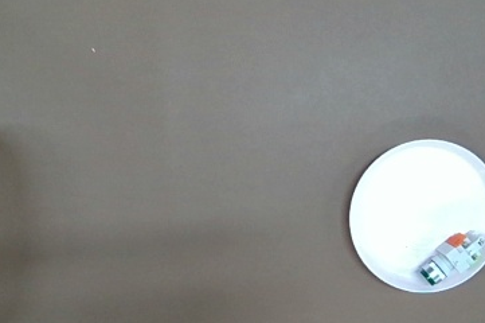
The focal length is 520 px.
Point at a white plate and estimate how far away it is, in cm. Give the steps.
Location: (426, 190)
Endpoints: (426, 140), (426, 291)
Size in pixels = 291 − 140 = 151 px
True size ≈ 18.2 cm
Distance from the camera = focal length × true size ÷ size in pixels = 520 × 18.2 ÷ 151 = 62.7 cm
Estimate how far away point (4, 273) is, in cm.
65.2
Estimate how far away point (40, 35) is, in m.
0.620
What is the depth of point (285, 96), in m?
0.625
